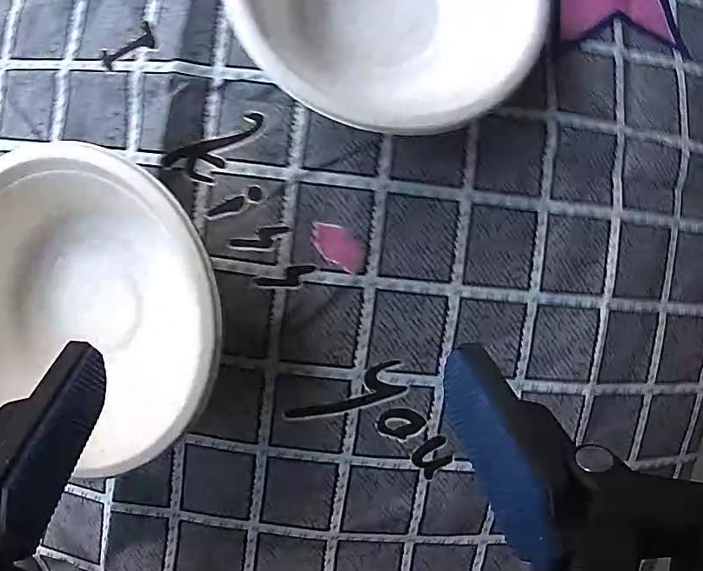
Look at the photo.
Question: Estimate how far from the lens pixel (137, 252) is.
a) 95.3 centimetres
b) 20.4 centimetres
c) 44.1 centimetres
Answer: b

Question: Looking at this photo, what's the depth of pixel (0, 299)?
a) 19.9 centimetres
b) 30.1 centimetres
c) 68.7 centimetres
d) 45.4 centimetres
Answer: a

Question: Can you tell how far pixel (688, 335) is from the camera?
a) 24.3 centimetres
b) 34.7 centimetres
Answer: a

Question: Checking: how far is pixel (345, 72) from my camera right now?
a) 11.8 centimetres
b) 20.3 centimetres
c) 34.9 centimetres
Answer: b

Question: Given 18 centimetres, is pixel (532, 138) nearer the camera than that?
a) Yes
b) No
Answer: b

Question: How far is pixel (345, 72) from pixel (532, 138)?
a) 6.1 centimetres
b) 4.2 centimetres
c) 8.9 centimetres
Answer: c

